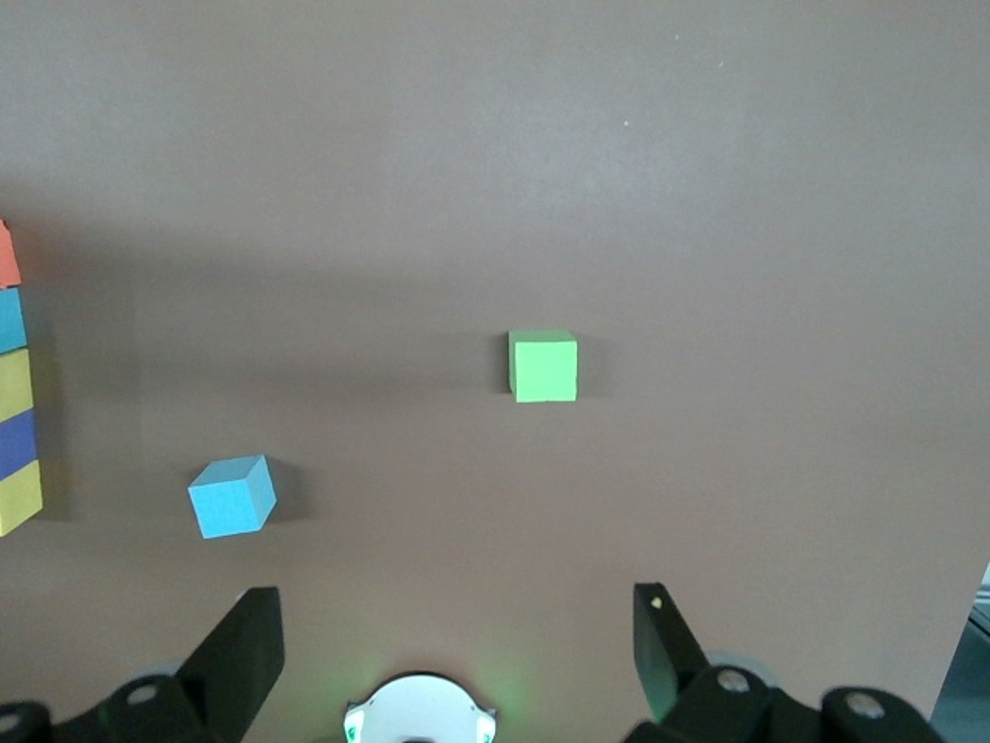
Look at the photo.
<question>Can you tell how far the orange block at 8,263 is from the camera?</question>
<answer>56.9 centimeters.</answer>
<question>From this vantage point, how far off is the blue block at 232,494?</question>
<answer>59.0 centimeters.</answer>
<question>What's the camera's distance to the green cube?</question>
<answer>56.8 centimeters.</answer>
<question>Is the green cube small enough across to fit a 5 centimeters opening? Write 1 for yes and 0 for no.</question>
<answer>0</answer>
